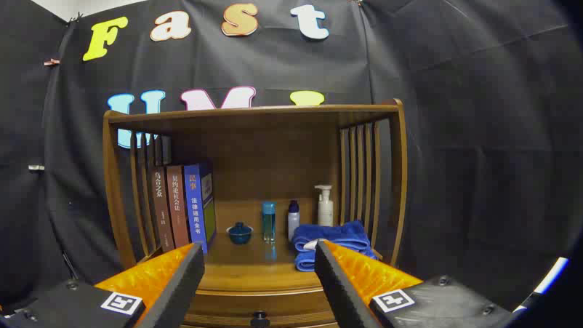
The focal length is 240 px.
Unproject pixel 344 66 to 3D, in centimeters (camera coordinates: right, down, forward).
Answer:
(29.4, -57.1, 112.5)

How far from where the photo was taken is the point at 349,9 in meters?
1.133

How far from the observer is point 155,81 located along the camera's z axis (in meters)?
0.940

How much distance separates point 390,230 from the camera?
0.438 metres

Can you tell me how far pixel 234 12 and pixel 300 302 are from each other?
1.430 metres

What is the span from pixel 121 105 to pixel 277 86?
2.524 ft

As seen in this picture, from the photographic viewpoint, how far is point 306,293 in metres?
0.396

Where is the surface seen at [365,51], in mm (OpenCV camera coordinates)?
(437, -706, 1149)

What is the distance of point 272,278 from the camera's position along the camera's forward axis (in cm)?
43.0

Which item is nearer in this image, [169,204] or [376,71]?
[169,204]

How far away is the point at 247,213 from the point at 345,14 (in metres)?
1.351

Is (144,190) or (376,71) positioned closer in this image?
(144,190)

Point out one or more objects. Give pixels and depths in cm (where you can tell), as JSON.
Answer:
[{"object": "small blue bowl", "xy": [240, 232], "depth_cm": 62.1}, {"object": "drawer", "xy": [251, 307], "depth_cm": 39.6}, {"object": "pump bottle", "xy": [324, 206], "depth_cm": 64.8}, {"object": "folded blue towel", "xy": [343, 234], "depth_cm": 50.1}, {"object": "small white bottle", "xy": [293, 220], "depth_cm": 63.6}, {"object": "slatted hutch", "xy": [254, 118]}]

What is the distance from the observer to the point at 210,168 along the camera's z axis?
0.655 meters

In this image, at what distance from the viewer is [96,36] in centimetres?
82.4

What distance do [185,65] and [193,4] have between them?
0.475 m

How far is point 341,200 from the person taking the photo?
716 millimetres

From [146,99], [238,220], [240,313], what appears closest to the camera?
[240,313]
